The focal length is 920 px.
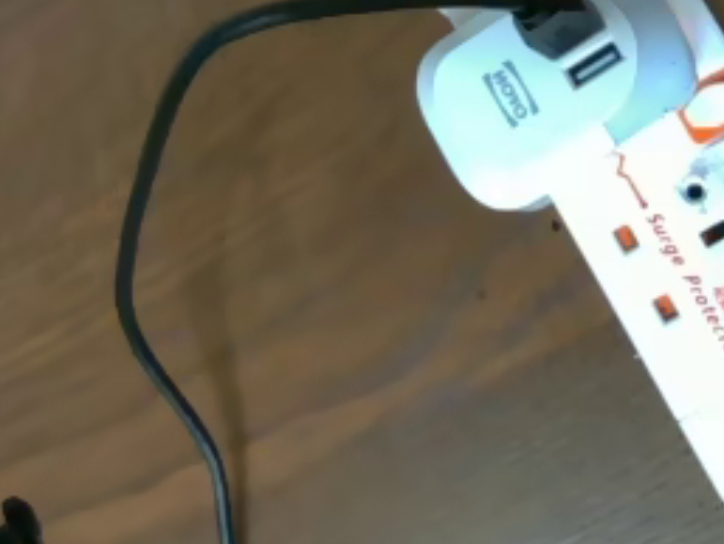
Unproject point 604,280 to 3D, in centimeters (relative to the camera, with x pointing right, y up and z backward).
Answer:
(6.9, -0.2, -25.1)

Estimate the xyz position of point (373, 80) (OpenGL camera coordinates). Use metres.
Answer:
(0.005, 0.063, -0.301)

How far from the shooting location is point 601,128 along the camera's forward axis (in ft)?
0.719

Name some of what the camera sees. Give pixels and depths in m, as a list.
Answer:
- strip (722, 266): 0.238 m
- white plug (525, 114): 0.223 m

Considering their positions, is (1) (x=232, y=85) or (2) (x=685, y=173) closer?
(2) (x=685, y=173)

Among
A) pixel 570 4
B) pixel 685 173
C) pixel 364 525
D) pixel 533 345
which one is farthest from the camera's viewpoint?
pixel 364 525

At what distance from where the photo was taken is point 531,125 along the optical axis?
223 mm

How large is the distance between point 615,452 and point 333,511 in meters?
0.096

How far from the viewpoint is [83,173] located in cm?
34.2

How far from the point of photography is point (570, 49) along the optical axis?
218 mm

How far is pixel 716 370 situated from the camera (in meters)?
0.238

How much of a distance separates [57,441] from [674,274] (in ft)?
0.748

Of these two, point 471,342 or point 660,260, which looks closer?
point 660,260

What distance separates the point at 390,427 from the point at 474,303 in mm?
50

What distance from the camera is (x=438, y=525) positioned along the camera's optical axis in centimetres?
29.6

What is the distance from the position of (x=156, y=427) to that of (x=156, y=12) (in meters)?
0.145

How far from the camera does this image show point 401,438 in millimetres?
300

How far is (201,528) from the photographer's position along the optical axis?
32.7 cm
